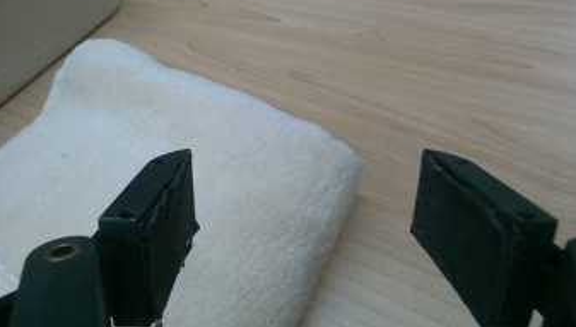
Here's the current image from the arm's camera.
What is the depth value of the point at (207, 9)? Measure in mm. About 309 millimetres.
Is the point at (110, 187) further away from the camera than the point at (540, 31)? No.
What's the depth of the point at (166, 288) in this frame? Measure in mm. About 77 millimetres.
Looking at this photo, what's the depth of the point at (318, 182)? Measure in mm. About 151 millimetres.
